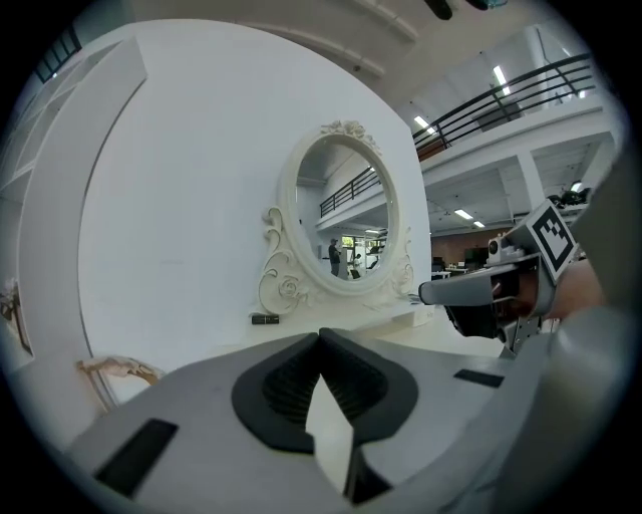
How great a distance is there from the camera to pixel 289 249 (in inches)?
16.58

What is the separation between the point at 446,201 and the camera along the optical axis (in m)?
3.255

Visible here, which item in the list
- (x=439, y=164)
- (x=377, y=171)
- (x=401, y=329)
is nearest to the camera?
(x=401, y=329)

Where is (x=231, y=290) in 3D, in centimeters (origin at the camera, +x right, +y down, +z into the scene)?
(-24.9, 10.3, 38.5)

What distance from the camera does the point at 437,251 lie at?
18.965ft

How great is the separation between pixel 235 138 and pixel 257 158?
0.112 metres

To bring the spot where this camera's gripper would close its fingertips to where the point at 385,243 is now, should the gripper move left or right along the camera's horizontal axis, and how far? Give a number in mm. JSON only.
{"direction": "right", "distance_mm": 278}

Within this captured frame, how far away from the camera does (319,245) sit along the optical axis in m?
0.479

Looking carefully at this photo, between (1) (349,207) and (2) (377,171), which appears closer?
(1) (349,207)

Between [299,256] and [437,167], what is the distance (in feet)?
10.643

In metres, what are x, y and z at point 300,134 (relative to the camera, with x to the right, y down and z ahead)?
(-0.071, -0.448, 0.474)

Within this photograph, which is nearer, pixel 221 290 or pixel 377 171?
pixel 221 290

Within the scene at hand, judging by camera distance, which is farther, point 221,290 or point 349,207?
point 349,207

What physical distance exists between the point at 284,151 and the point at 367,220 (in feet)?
1.321

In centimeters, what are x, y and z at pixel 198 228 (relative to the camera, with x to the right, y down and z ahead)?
(-33.9, -7.2, 35.3)

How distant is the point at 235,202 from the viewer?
0.395 m

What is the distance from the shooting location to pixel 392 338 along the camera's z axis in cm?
42.9

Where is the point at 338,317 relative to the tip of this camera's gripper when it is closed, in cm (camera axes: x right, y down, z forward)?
(5.1, 14.5, 33.9)

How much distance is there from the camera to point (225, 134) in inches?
14.70

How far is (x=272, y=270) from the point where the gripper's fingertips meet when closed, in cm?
32.1

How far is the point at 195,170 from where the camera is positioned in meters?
0.344

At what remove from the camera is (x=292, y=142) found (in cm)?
46.3

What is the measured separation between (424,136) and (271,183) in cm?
396.2

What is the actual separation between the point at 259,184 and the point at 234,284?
308mm

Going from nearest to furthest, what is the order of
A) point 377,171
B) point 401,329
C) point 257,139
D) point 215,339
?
point 215,339 < point 257,139 < point 401,329 < point 377,171

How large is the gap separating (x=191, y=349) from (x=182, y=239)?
324 millimetres

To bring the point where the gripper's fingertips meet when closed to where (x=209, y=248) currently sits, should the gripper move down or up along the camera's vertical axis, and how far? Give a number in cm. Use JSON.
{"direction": "up", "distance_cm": 6.9}
